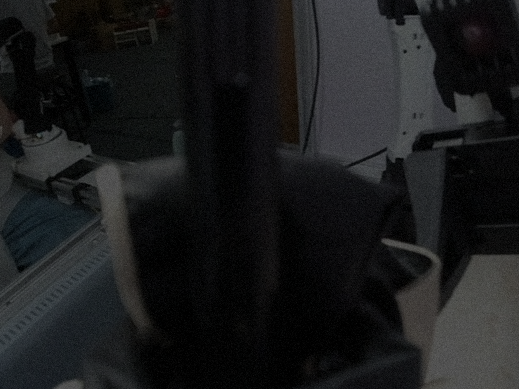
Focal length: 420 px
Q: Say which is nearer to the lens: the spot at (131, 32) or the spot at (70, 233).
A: The spot at (70, 233)
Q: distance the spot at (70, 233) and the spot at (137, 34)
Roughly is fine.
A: 518 cm
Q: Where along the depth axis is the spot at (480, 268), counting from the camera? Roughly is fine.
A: 59 cm
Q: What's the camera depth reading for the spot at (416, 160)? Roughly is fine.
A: 19 cm
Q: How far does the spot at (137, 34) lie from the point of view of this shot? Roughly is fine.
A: 531 cm
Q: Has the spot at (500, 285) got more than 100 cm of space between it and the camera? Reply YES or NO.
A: NO
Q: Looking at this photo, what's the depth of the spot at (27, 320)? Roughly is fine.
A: 57 cm
